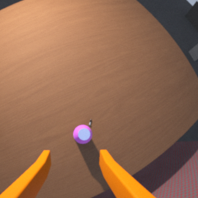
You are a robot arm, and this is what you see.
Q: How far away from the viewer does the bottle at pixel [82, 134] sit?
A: approximately 31.8 cm
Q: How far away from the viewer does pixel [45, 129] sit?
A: approximately 42.6 cm
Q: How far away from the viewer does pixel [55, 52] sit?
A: approximately 51.7 cm
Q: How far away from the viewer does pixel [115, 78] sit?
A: approximately 53.3 cm
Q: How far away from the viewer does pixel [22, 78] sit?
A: approximately 45.8 cm
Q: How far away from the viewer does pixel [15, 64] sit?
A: approximately 47.0 cm
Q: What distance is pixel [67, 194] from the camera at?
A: approximately 37.6 cm
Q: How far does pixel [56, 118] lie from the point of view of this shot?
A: approximately 44.5 cm
